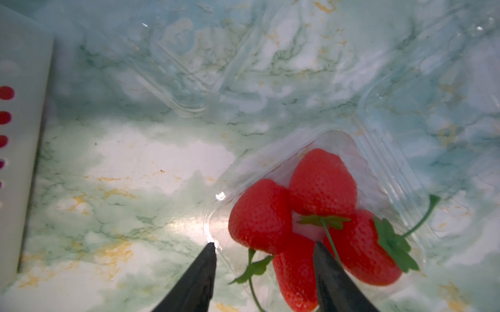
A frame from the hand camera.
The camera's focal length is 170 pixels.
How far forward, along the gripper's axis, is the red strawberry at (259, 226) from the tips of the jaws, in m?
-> 0.008 metres.
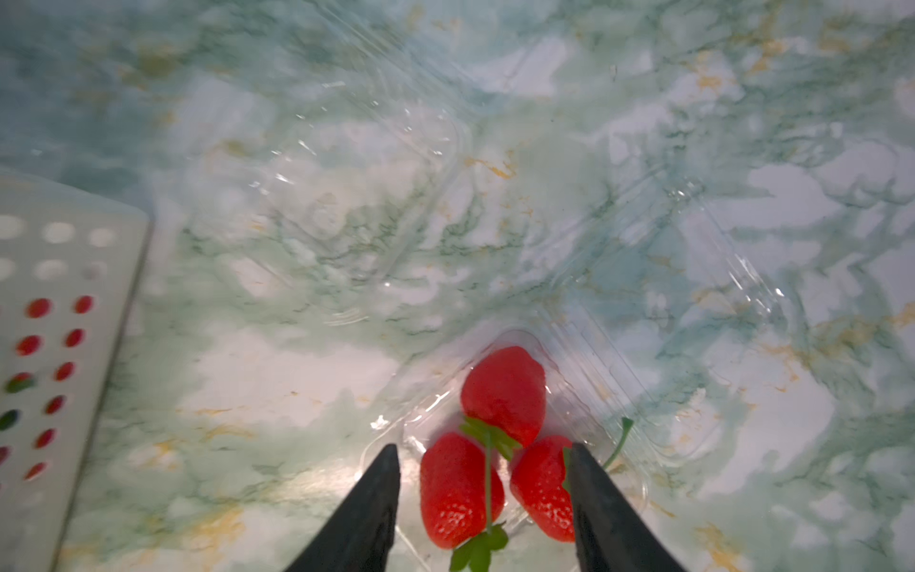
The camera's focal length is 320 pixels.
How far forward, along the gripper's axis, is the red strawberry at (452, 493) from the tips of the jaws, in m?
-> 0.023 metres.
